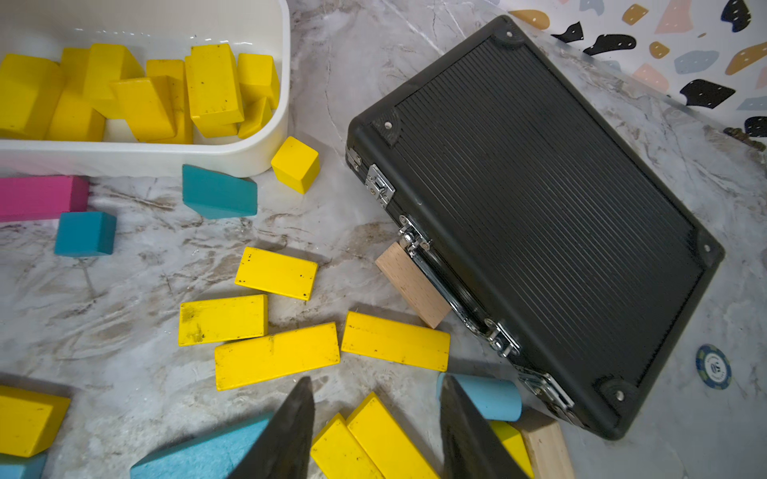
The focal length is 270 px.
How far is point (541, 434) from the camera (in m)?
0.21
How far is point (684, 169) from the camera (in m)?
0.34
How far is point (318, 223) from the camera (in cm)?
24.9
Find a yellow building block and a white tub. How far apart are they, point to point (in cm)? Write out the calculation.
Yellow building block: at (251, 361), depth ≈ 20.4 cm
White tub: at (158, 27), depth ≈ 25.3 cm
Gap across the image ≈ 29.5 cm
Depth gap = 25.3 - 20.4 = 4.9 cm
Distance = sqrt(gap across the image^2 + depth gap^2) = sqrt(29.5^2 + 4.9^2) = 29.9 cm
